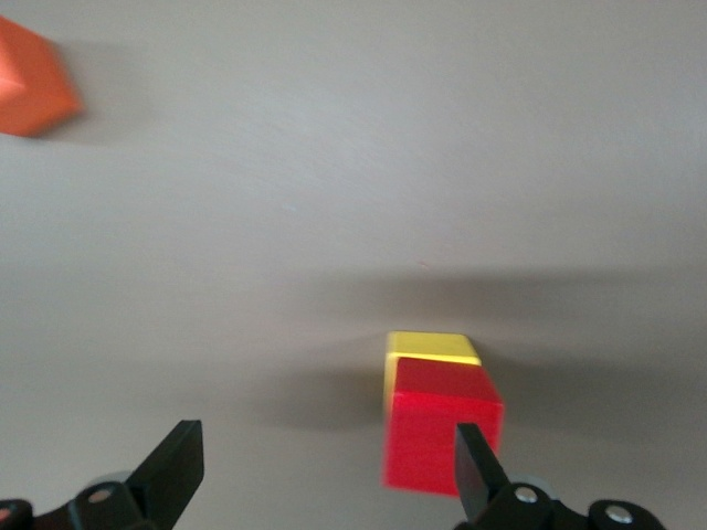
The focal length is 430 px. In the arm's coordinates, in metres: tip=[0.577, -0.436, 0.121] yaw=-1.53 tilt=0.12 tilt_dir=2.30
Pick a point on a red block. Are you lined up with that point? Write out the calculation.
Red block: at (442, 424)
Spot straight below the gripper: (358, 332)
Error right in the image ~ 0.046 m
Error up in the image ~ -0.014 m
Image right, in the arm's axes = (cos(yaw), sin(yaw)) = (cos(-1.53), sin(-1.53)) = (0.041, -0.999)
Image up, in the arm's axes = (-sin(yaw), cos(yaw)) = (0.999, 0.041)
Move = error right * image right + error up * image up = 0.046 * (0.041, -0.999) + (-0.014) * (0.999, 0.041) = (-0.012, -0.047) m
Target = tip + move = (0.577, -0.436) + (-0.012, -0.047) = (0.565, -0.483) m
Distance to move = sqrt((-0.012)**2 + (-0.047)**2) = 0.049 m
Lined up (within 0.02 m)? 0.049 >= 0.02, so no
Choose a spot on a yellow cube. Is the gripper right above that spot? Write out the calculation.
Yellow cube: at (433, 348)
Spot straight below the gripper: (358, 332)
Error right in the image ~ 0.047 m
Error up in the image ~ 0.001 m
Image right, in the arm's axes = (cos(yaw), sin(yaw)) = (cos(-1.53), sin(-1.53)) = (0.041, -0.999)
Image up, in the arm's axes = (-sin(yaw), cos(yaw)) = (0.999, 0.041)
Move = error right * image right + error up * image up = 0.047 * (0.041, -0.999) + 0.001 * (0.999, 0.041) = (0.003, -0.047) m
Target = tip + move = (0.577, -0.436) + (0.003, -0.047) = (0.580, -0.483) m
Distance to move = sqrt(0.003**2 + (-0.047)**2) = 0.047 m
Lined up (within 0.02 m)? 0.047 >= 0.02, so no
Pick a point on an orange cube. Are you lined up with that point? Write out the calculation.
Orange cube: at (33, 77)
Spot straight below the gripper: (358, 332)
Error right in the image ~ -0.185 m
Error up in the image ~ 0.162 m
Image right, in the arm's axes = (cos(yaw), sin(yaw)) = (cos(-1.53), sin(-1.53)) = (0.041, -0.999)
Image up, in the arm's axes = (-sin(yaw), cos(yaw)) = (0.999, 0.041)
Move = error right * image right + error up * image up = -0.185 * (0.041, -0.999) + 0.162 * (0.999, 0.041) = (0.154, 0.191) m
Target = tip + move = (0.577, -0.436) + (0.154, 0.191) = (0.731, -0.245) m
Distance to move = sqrt(0.154**2 + 0.191**2) = 0.245 m
Lined up (within 0.02 m)? 0.245 >= 0.02, so no
